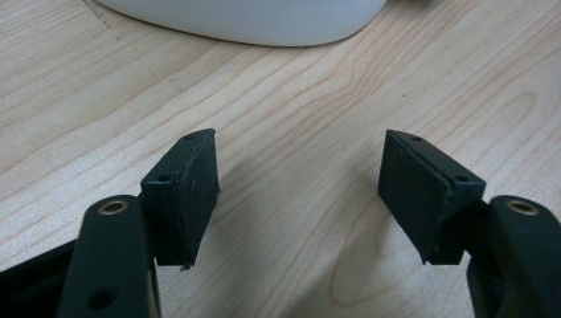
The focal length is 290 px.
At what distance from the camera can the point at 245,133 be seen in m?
0.118

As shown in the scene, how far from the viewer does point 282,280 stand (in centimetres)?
9.4

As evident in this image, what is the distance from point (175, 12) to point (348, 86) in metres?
0.089

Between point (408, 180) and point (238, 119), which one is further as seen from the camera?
point (238, 119)

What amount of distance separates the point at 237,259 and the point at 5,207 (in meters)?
0.086

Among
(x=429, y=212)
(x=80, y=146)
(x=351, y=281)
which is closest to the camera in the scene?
(x=429, y=212)

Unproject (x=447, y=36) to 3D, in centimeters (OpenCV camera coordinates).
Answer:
(8.5, -6.2, 14.4)

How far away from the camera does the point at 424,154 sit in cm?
7.3

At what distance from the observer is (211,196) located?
9.1 centimetres

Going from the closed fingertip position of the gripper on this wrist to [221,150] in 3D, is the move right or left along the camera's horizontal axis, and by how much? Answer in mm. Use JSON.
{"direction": "left", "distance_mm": 33}

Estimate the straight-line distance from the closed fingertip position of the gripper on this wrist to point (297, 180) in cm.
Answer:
0.8

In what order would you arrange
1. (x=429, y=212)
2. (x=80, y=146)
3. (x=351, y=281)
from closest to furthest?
(x=429, y=212) → (x=351, y=281) → (x=80, y=146)

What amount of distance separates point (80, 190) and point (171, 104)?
0.158 ft

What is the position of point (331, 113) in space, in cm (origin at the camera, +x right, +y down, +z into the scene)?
(2.2, -2.0, 12.3)

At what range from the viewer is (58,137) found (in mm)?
116

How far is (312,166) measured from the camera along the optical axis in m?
0.112

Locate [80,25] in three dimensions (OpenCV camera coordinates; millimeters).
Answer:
(-101, -67, 144)

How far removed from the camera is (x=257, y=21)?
0.427 ft

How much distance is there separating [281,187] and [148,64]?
0.086 m

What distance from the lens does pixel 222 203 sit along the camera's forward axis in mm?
105

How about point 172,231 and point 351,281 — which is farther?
point 351,281

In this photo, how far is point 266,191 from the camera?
0.107m

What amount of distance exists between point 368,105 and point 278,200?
0.058 meters

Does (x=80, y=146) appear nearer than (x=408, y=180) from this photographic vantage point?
No

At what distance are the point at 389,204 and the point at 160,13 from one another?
13.4 centimetres

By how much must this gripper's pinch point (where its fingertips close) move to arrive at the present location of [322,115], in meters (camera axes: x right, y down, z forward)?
(0.008, -0.020, 0.010)

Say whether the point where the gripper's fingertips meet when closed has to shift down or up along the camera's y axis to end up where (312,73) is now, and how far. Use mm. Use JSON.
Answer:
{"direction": "up", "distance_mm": 41}
